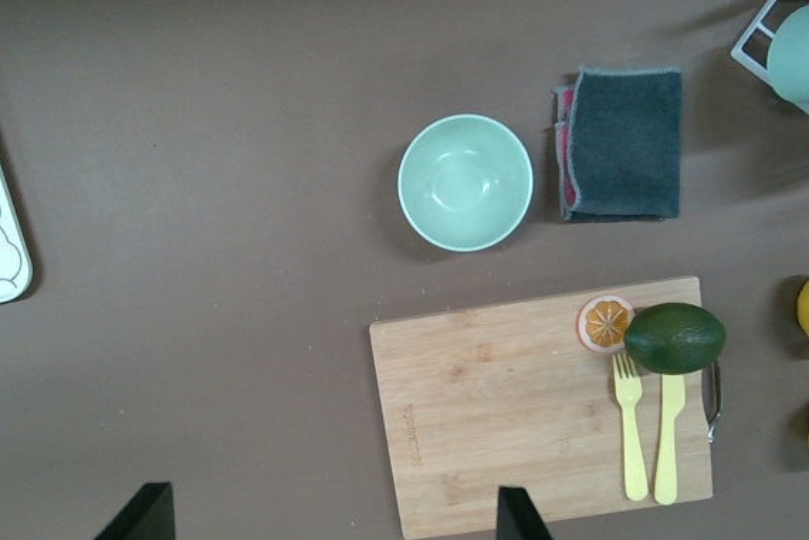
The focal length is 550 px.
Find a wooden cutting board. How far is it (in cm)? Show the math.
Location: (494, 397)
Opposite edges: (533, 300), (565, 518)
Size in pixels = √((565 - 533)² + (518 - 300)²) = 220 px
Real size ≈ 23.7 cm
Depth = focal length × real size / size in pixels = 550 × 23.7 / 220 = 59.2 cm
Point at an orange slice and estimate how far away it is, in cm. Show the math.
Location: (605, 319)
Opposite edges: (594, 350), (612, 296)
Size in pixels = √((612 - 594)² + (350 - 296)²) = 57 px
Real size ≈ 5.6 cm
Depth = focal length × real size / size in pixels = 550 × 5.6 / 57 = 54.0 cm
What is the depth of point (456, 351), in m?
0.553
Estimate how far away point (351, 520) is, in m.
0.598
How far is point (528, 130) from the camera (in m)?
0.532
